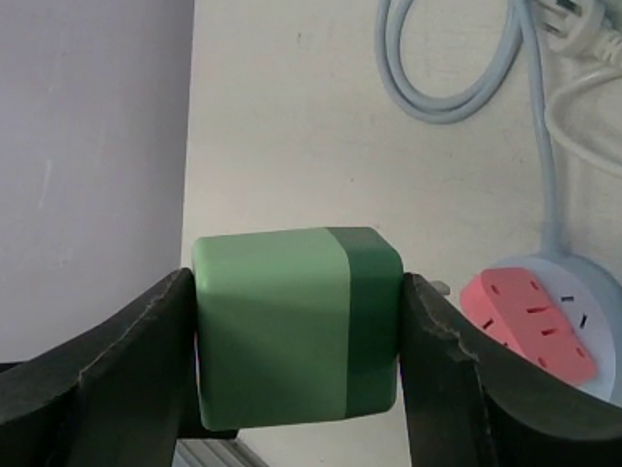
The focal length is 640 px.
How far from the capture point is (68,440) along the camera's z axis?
0.077 meters

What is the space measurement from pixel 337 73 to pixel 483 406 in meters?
0.457

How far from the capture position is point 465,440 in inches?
3.36

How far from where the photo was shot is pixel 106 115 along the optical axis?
732mm

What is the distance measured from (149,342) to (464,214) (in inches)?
12.98

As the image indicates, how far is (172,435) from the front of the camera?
129 millimetres

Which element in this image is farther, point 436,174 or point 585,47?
point 436,174

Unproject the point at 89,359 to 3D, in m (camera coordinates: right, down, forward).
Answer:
(-0.032, 0.018, 0.094)

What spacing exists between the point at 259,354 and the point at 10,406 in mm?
67

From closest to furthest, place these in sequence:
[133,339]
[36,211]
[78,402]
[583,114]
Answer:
[78,402] < [133,339] < [583,114] < [36,211]

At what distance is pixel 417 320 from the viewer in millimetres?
122

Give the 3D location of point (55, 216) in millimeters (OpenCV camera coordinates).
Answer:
(-290, -20, 727)

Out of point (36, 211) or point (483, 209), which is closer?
point (483, 209)

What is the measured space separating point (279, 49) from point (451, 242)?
262mm

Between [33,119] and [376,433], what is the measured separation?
48.8cm

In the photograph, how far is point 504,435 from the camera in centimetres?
6.9

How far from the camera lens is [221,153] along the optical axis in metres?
0.676

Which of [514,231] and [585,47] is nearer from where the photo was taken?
[585,47]

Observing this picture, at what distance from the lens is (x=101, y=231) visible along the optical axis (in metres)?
0.761

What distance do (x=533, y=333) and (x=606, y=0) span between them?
17.9 cm

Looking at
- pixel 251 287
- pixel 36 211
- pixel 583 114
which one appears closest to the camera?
pixel 251 287

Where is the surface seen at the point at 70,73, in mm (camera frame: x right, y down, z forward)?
(-265, -176, 698)

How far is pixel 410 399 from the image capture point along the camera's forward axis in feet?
0.437
